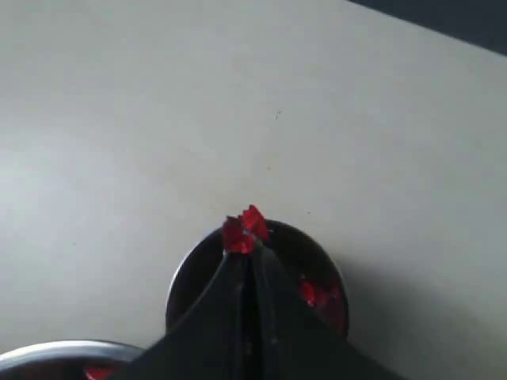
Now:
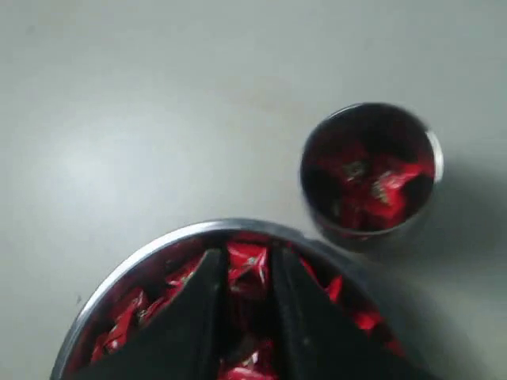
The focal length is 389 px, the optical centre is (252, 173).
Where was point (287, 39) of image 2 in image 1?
[194, 96]
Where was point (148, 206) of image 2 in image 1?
out of view
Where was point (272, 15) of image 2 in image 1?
[179, 65]
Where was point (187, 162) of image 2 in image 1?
[54, 240]
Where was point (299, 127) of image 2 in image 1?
[200, 206]
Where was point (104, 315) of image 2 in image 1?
out of view
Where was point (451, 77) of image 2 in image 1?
[372, 164]
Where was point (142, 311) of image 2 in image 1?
out of view
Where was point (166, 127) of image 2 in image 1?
[33, 191]
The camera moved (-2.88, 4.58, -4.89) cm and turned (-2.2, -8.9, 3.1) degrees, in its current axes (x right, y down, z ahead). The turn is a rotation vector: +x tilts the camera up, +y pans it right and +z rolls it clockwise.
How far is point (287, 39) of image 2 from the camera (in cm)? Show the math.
Same point in image 1: (194, 96)
Lens distortion: small
Without the rotation = (194, 96) rotated by (2.2, 8.9, -3.1) degrees = (250, 83)
Shift in y = 83 − 39 = 44 px
Pixels from centre = 83 − 173 = -90 px
Depth = (focal length × move down − pixels from centre × move ahead) / shift = (389 × 4.58 − (-90) × (-4.89)) / 44 = (1781.62 − 440.1) / 44 = 1341.52 / 44 = 30.5 cm
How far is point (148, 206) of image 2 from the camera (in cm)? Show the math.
Same point in image 1: out of view, so can't triangulate
Depth by eye ≈ 30.7 cm
